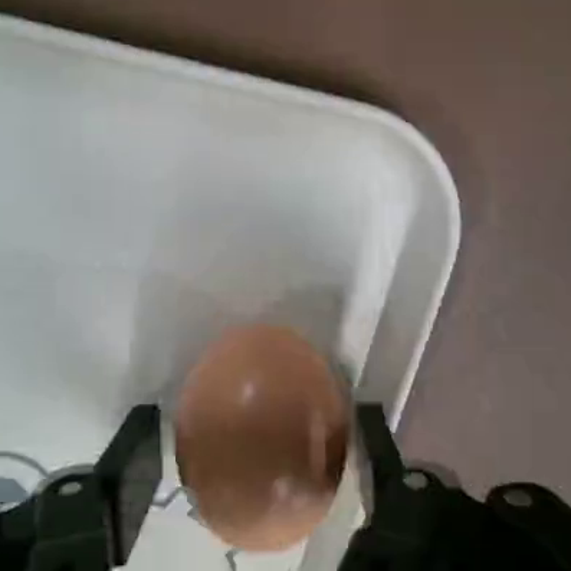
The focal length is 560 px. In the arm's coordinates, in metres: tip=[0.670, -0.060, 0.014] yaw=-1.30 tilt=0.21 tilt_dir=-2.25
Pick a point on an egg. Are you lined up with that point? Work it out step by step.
Egg: at (263, 416)
Going straight down, the gripper lands at: (261, 423)
Error right in the image ~ 0.000 m
Error up in the image ~ 0.015 m
Image right, in the arm's axes = (cos(yaw), sin(yaw)) = (cos(-1.30), sin(-1.30)) = (0.267, -0.964)
Image up, in the arm's axes = (-sin(yaw), cos(yaw)) = (0.964, 0.267)
Move = error right * image right + error up * image up = 0.000 * (0.267, -0.964) + 0.015 * (0.964, 0.267) = (0.014, 0.004) m
Target = tip + move = (0.670, -0.060) + (0.014, 0.004) = (0.684, -0.056) m
Distance to move = sqrt(0.014**2 + 0.004**2) = 0.015 m
Lined up (within 0.02 m)? 0.015 < 0.02, so yes
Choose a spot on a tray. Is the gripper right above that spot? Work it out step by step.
Tray: at (62, 204)
Going straight down, the gripper lands at: (261, 423)
Error right in the image ~ -0.048 m
Error up in the image ~ 0.063 m
Image right, in the arm's axes = (cos(yaw), sin(yaw)) = (cos(-1.30), sin(-1.30)) = (0.267, -0.964)
Image up, in the arm's axes = (-sin(yaw), cos(yaw)) = (0.964, 0.267)
Move = error right * image right + error up * image up = -0.048 * (0.267, -0.964) + 0.063 * (0.964, 0.267) = (0.048, 0.063) m
Target = tip + move = (0.670, -0.060) + (0.048, 0.063) = (0.718, 0.003) m
Distance to move = sqrt(0.048**2 + 0.063**2) = 0.079 m
Lined up (within 0.02 m)? 0.079 >= 0.02, so no
